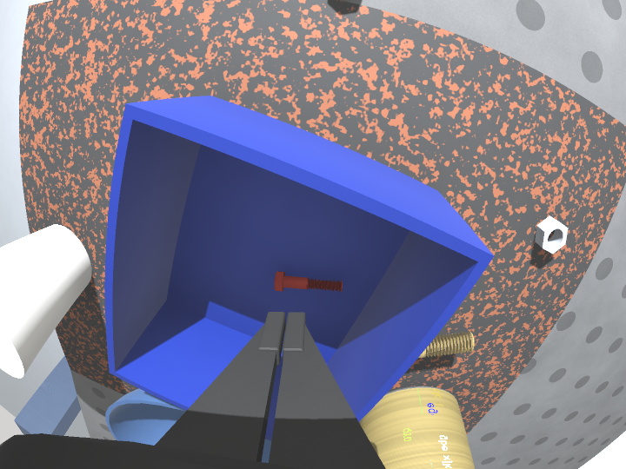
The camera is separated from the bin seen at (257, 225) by 15.2 centimeters.
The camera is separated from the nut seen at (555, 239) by 14.0 centimeters.
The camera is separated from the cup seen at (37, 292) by 12.5 centimeters.
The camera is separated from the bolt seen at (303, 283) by 15.4 centimeters.
